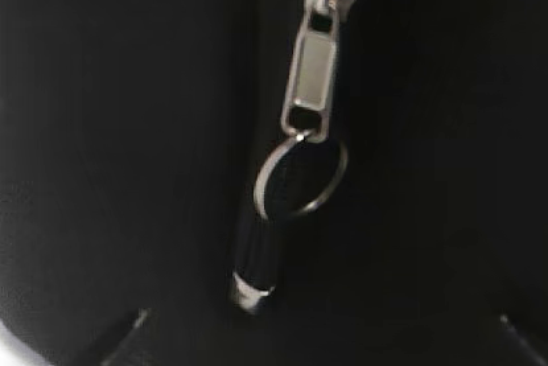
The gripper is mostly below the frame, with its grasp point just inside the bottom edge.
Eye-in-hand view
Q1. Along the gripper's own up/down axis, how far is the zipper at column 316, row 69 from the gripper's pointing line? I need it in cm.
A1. 5.0 centimeters up in the wrist view.

